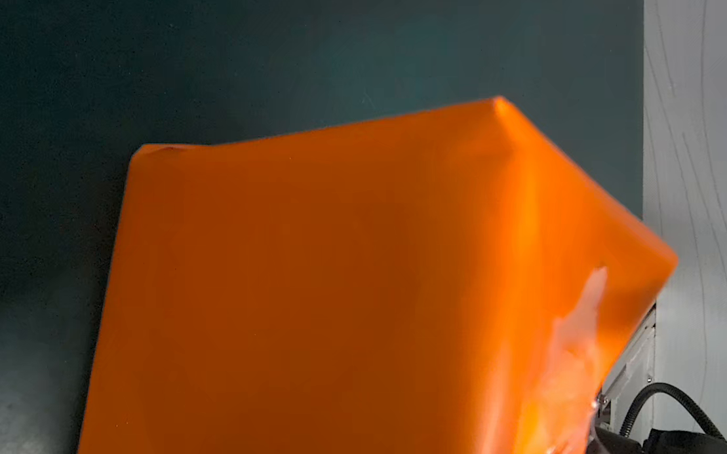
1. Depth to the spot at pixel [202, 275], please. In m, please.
0.112
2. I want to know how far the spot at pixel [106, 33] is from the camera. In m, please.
0.147
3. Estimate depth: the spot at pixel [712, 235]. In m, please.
0.538
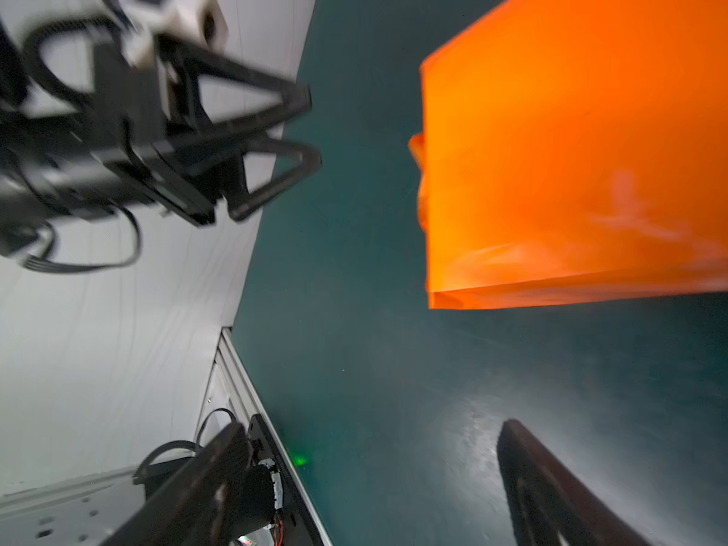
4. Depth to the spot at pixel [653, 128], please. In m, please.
0.114
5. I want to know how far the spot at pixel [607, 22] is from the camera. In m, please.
0.127
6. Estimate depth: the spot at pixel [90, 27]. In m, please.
0.147
